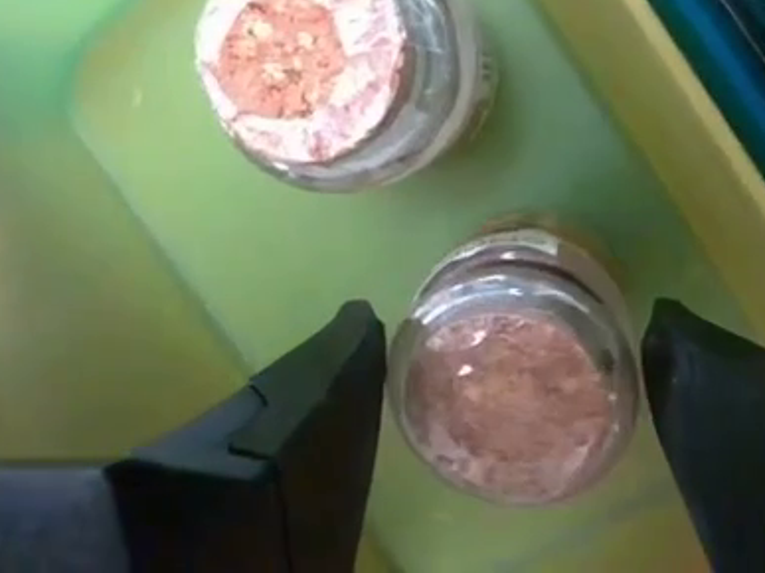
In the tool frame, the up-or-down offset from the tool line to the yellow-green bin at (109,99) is 2.9 centimetres up.
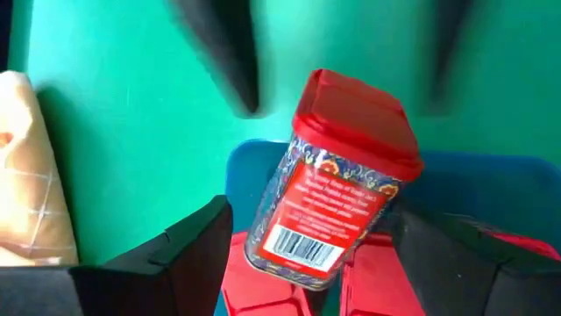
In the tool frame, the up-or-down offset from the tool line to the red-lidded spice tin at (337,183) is 1.5 centimetres up.
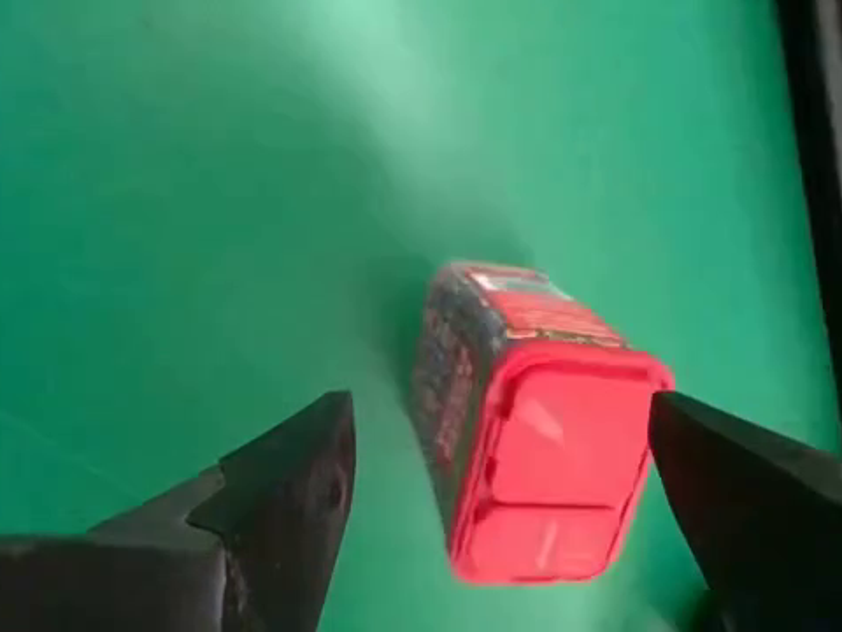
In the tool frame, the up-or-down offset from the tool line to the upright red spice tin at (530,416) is 0.8 centimetres down.
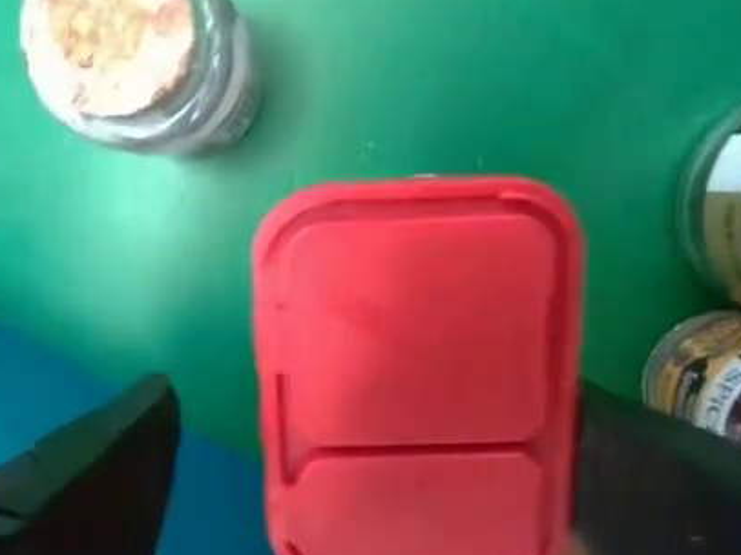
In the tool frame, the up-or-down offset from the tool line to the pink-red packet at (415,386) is 1.4 centimetres up.
